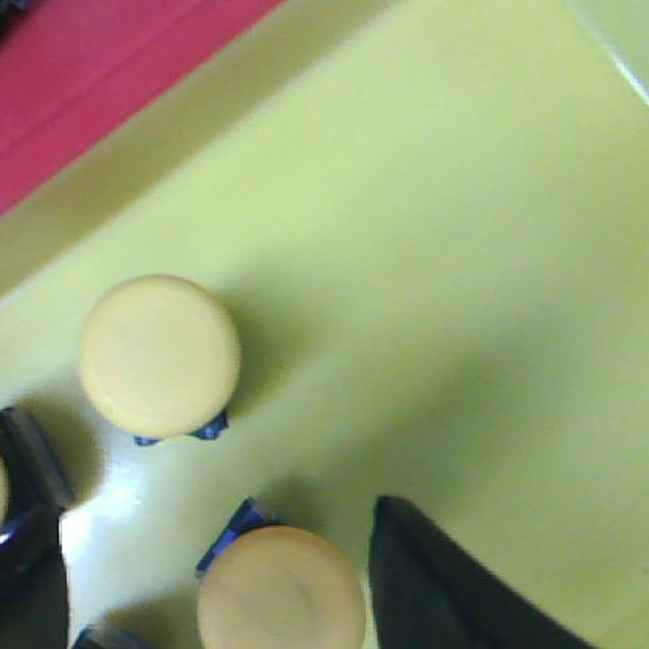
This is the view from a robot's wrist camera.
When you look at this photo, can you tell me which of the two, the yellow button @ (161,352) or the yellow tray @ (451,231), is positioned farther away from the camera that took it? the yellow tray
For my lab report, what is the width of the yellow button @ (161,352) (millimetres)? 37 mm
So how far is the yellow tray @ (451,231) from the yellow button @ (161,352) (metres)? 0.13 m
